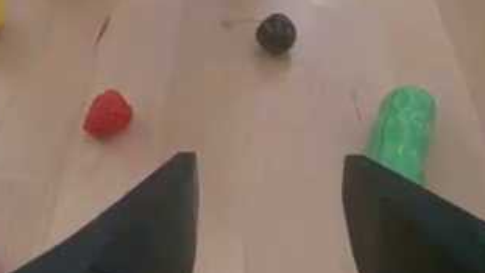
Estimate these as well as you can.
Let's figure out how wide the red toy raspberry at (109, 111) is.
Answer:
2.3cm or so.
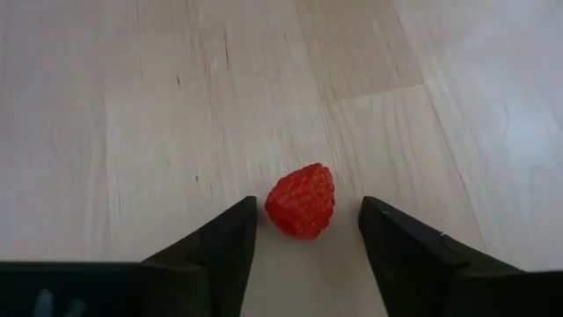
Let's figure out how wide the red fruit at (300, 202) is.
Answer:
2.4cm or so.
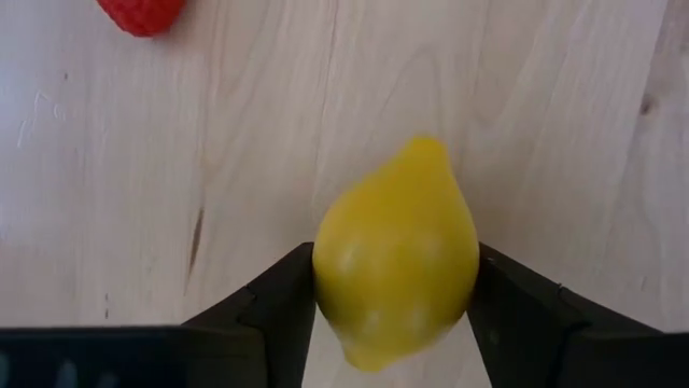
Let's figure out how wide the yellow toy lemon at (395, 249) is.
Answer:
4.1cm or so.
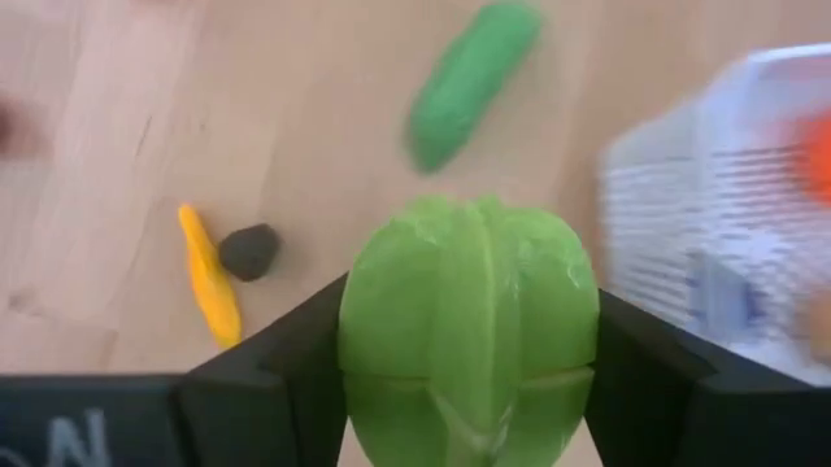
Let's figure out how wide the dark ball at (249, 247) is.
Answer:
2.5cm or so.
